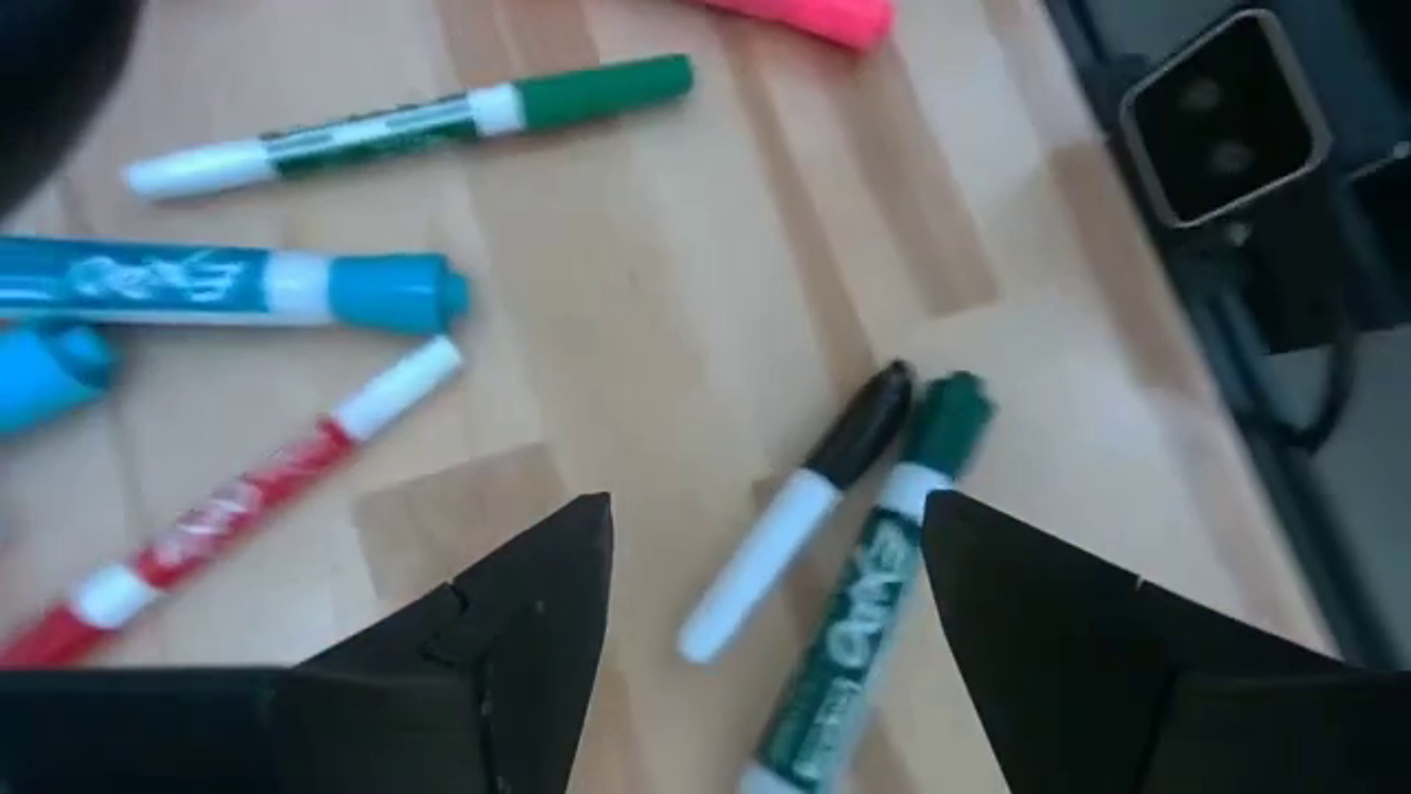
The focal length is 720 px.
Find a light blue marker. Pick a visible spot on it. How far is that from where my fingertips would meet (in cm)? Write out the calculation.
Where the fingertips would meet: pixel (776, 528), depth ≈ 11.0 cm
Light blue marker: pixel (80, 279), depth ≈ 14.7 cm
Ahead = object depth − fingertip depth = 14.7 − 11.0 = 3.7 cm
Right of the fingertips ≈ -14.1 cm
Down from the fingertips ≈ -4.5 cm
Total distance = √(ahead² + right² + down²) = √(3.7² + (-14.1)² + (-4.5)²) = 15.3 cm
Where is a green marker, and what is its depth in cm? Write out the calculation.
Position in the image: (556, 100)
Edge pixels: (129, 180), (690, 75)
Apparent size = √((690 − 129)² + (180 − 75)²) = 571 px
True size ≈ 13.5 cm
Depth = focal length × true size ÷ apparent size = 720 × 13.5 ÷ 571 = 17.0 cm
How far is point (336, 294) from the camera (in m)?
0.16
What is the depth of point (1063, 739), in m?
0.07
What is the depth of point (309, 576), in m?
0.16
